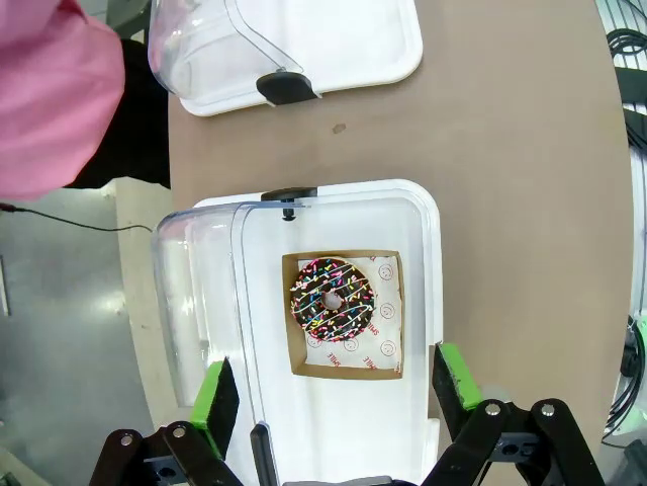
Out of the sprinkled donut located at (333,299) and the spot at pixel (17,321), the one further from the camera is the spot at pixel (17,321).
Measured from the camera, the spot at pixel (522,145) sits behind the spot at pixel (186,453) by 0.27 m.
The estimated depth of the spot at pixel (430,35) from the camera is 0.36 m.
The distance from the camera to the spot at pixel (139,359) is 1.70 m.
The camera is separated from the spot at pixel (404,192) by 0.37 m.
